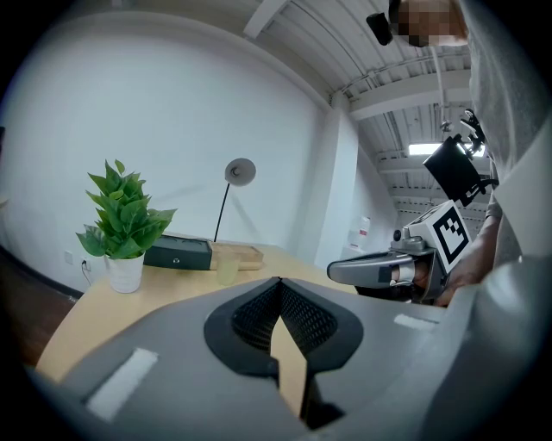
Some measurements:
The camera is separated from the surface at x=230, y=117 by 79.1 centimetres.
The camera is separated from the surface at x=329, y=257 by 126.9 centimetres.
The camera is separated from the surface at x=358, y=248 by 150.8 centimetres.
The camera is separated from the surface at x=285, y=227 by 120.1 centimetres.
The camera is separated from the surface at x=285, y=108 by 103.0 centimetres.
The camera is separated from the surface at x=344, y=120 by 125.1 centimetres.
